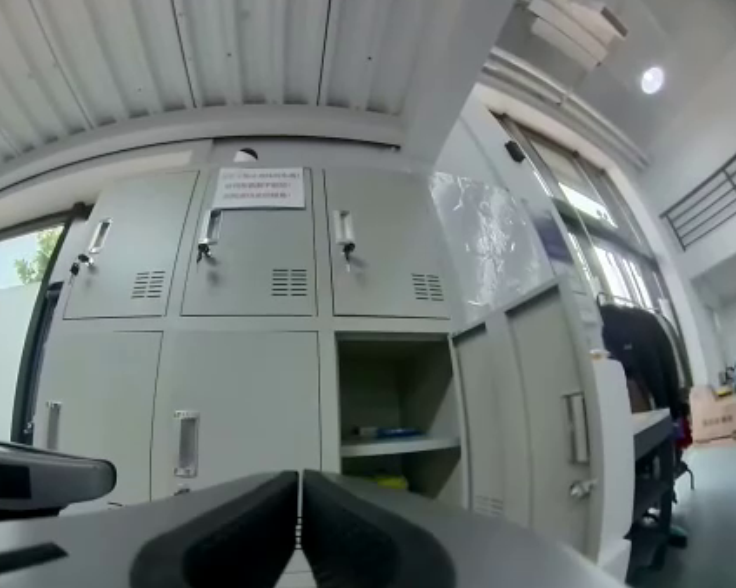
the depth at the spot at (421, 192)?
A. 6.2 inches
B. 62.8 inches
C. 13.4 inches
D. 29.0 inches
D
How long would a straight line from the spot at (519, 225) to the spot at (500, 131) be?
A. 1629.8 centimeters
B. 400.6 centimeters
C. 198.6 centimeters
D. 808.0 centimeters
C
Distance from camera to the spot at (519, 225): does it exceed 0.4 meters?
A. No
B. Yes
B
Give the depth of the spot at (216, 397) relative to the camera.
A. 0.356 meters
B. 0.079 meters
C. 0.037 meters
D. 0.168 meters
A
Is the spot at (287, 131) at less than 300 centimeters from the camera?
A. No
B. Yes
B
